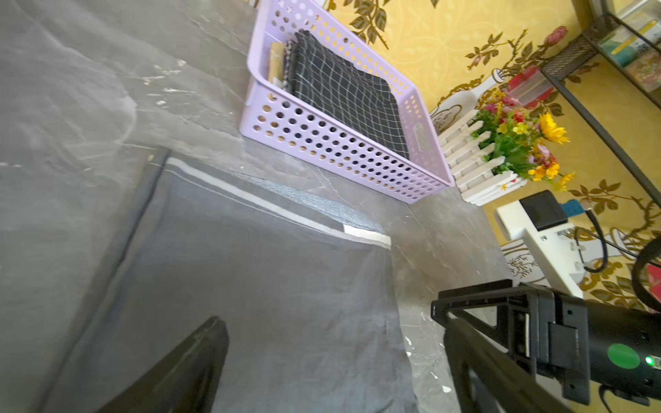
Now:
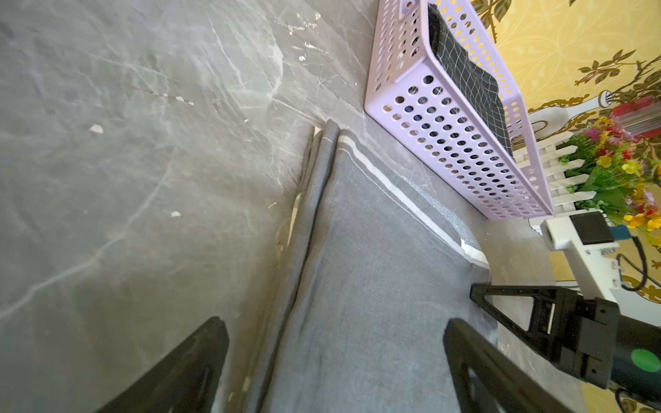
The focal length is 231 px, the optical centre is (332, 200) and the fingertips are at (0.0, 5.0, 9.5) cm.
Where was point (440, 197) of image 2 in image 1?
[342, 193]
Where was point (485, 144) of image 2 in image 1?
[355, 139]
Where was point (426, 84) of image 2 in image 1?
[273, 101]
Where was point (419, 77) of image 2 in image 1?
[264, 97]
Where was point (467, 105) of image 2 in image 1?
[315, 112]
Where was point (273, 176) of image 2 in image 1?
[121, 212]
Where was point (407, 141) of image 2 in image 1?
[292, 152]
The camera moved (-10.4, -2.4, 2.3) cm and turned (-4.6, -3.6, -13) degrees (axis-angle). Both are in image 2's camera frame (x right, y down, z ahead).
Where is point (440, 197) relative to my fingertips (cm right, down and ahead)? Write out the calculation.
Match in image 1: (342, 193)
Lens distortion: small
Without the rotation = (342, 193) rotated by (4.6, 3.6, 13) degrees = (360, 179)
Shift in x = 360 − 440 = -80 px
Pixels from centre = 360 − 332 = 28 px
Depth = (focal length × move right − pixels from centre × move ahead) ÷ shift = (231 × (-10.4) − 28 × 2.3) ÷ (-80) = (-2402.4 − 64.4) ÷ (-80) = -2466.8 ÷ (-80) = 30.8 cm
Right of the camera = (x − centre x) × depth ÷ focal length = (440 − 332) × 30.8 ÷ 231 = 14.4 cm
Down from the camera = (y − centre y) × depth ÷ focal length = (197 − 200) × 30.8 ÷ 231 = -0.4 cm
From the fingertips = (right, down, depth) − fingertips = (14.4, -0.4, 30.8) − (0.0, 5.0, 9.5) = (14.4, -5.4, 21.3) cm
Between the fingers? no
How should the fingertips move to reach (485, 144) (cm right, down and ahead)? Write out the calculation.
Match in image 1: (355, 139)
Lens distortion: small
Without the rotation = (355, 139) rotated by (4.6, 3.6, 13) degrees = (386, 127)
Shift in x = 386 − 485 = -99 px
Pixels from centre = 386 − 332 = 54 px
Depth = (focal length × move right − pixels from centre × move ahead) ÷ shift = (231 × (-10.4) − 54 × 2.3) ÷ (-99) = (-2402.4 − 124.2) ÷ (-99) = -2526.6 ÷ (-99) = 25.5 cm
Right of the camera ≈ 17.0 cm
Down from the camera ≈ -5.8 cm
From the fingertips = (right, down, depth) − fingertips = (17.0, -5.8, 25.5) − (0.0, 5.0, 9.5) = (17.0, -10.8, 16.0) cm
Between the fingers? no
